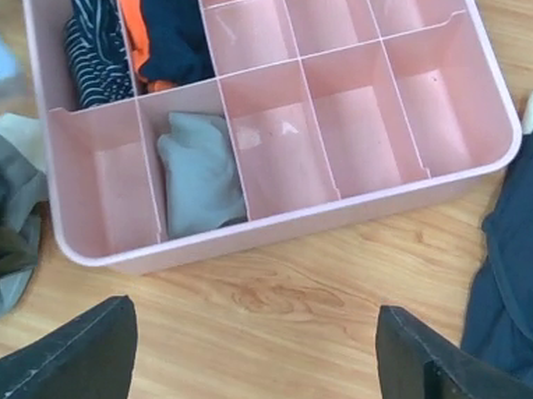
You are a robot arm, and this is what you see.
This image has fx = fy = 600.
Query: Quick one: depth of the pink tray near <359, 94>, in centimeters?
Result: 48.2 cm
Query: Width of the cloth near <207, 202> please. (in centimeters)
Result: 5.0 cm
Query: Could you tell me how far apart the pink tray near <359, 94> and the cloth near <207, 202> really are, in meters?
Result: 0.162 m
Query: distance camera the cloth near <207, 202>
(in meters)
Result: 0.414 m
